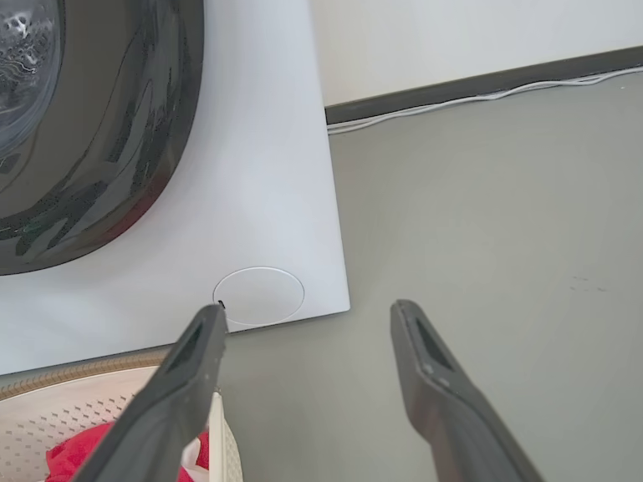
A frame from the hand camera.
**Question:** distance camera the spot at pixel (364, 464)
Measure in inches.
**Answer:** approximately 16.0 in

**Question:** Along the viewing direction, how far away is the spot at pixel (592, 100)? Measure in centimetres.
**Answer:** approximately 76.8 cm

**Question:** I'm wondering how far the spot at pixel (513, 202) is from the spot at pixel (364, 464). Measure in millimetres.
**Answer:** approximately 436 mm

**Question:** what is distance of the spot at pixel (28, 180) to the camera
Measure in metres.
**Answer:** approximately 0.299 m

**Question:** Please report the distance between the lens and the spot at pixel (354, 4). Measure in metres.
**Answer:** approximately 0.719 m

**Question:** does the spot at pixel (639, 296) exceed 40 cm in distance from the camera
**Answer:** yes

